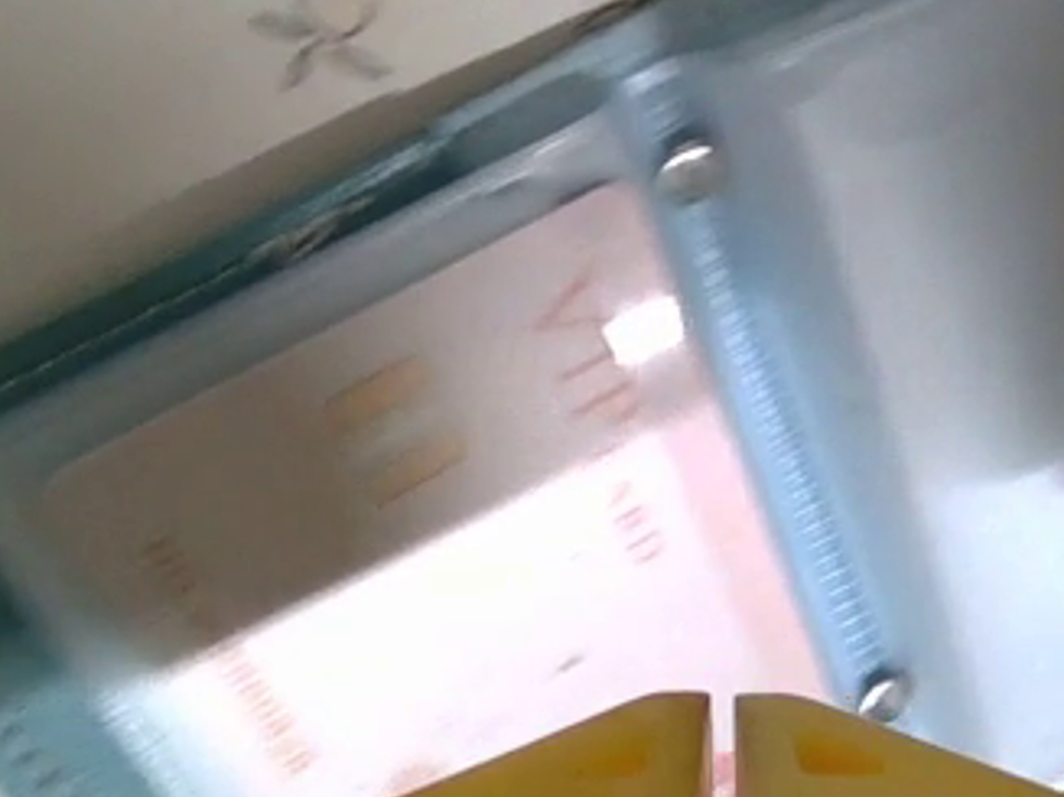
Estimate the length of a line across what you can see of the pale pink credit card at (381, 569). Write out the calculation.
Actual size ≈ 5.7 cm
Edge pixels: (139, 664), (727, 434)
Size in pixels = sqrt((727 - 139)^2 + (664 - 434)^2) = 631 px
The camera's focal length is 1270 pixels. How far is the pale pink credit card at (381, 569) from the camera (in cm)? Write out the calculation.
Distance = focal length * actual size / size in pixels = 1270 * 5.7 / 631 = 11.5 cm
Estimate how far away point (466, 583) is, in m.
0.117
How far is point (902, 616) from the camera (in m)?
0.149
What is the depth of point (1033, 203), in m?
0.136
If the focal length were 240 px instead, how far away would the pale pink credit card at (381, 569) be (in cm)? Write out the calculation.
Distance = focal length * actual size / size in pixels = 240 * 5.7 / 631 = 2.2 cm
